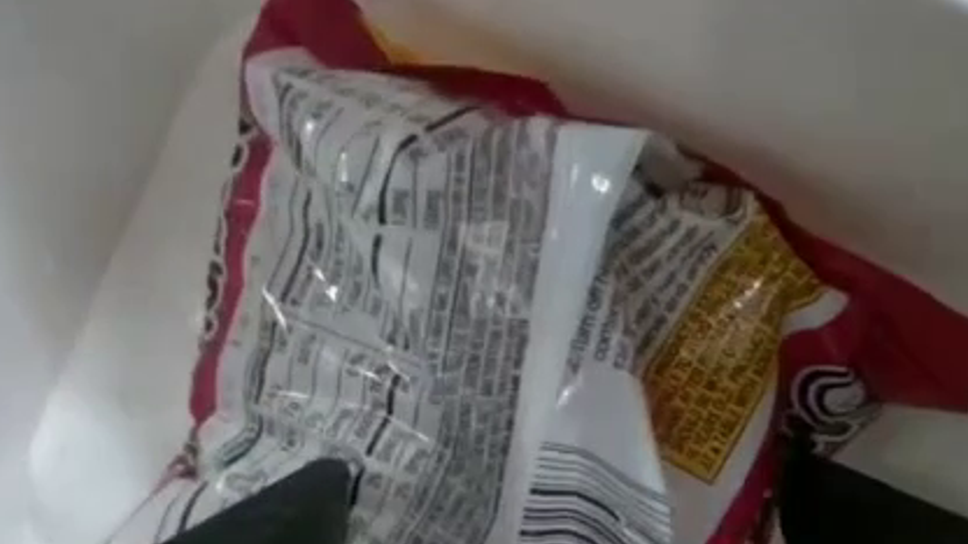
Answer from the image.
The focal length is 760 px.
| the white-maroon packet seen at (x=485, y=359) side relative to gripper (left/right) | left |
